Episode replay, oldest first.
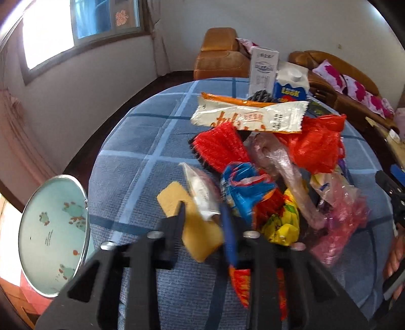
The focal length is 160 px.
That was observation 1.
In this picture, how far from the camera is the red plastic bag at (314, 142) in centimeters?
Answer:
9.1 cm
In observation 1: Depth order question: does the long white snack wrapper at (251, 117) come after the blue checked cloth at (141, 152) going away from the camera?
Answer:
no
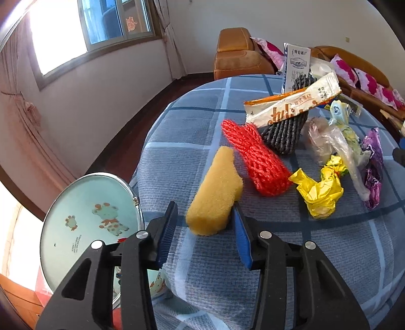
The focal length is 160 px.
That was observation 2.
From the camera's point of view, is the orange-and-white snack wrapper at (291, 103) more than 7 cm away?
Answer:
yes
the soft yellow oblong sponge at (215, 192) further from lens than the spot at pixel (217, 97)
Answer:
no
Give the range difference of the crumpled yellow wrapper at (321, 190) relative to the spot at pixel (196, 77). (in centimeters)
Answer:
-221.2 cm
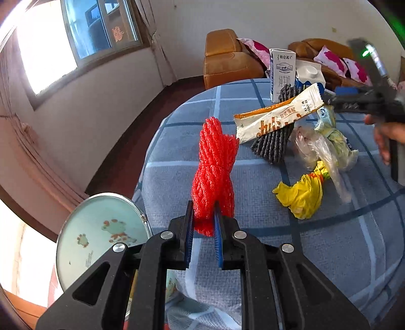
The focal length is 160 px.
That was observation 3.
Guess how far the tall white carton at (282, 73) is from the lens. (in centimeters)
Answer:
26.8 cm
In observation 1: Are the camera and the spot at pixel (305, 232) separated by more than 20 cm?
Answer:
no
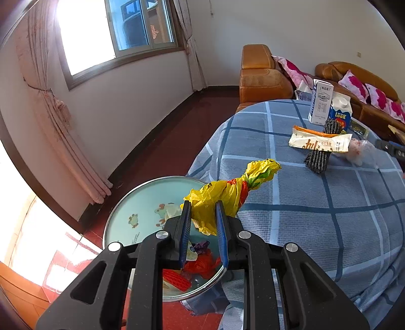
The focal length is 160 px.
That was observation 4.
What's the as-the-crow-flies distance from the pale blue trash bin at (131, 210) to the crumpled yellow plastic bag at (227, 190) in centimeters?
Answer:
23.6 cm
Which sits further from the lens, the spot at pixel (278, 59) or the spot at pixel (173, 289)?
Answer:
the spot at pixel (278, 59)
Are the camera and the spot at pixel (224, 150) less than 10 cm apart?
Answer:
no
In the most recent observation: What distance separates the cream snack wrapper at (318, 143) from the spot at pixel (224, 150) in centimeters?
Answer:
19.0 cm
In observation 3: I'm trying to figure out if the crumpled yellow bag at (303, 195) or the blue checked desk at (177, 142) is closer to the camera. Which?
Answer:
the crumpled yellow bag
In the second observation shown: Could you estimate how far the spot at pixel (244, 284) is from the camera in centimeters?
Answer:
8.8 cm
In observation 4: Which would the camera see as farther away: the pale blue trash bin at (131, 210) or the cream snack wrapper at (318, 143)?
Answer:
the pale blue trash bin
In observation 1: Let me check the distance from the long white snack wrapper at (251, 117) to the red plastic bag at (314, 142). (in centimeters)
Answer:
6.3 cm
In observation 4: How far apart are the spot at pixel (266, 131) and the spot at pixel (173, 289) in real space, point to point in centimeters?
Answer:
41.4 cm
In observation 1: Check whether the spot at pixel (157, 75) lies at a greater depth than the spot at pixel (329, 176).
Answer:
yes
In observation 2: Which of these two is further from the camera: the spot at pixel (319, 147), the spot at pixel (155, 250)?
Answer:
the spot at pixel (319, 147)
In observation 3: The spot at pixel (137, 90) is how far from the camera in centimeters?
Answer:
161.6 cm
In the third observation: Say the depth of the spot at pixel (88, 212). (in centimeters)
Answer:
23.6 cm
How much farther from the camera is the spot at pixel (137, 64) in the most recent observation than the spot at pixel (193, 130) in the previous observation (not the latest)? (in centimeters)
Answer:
88.7 cm
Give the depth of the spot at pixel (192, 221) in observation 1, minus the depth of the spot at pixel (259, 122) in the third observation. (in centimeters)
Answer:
-8.8 cm
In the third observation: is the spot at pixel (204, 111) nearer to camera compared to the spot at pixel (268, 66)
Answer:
yes
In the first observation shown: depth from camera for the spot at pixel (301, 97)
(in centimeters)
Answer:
25.5 cm
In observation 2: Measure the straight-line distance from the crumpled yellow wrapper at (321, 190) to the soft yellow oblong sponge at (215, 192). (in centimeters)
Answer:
9.1 cm
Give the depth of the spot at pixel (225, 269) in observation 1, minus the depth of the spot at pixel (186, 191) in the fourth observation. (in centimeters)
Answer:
-19.1 cm
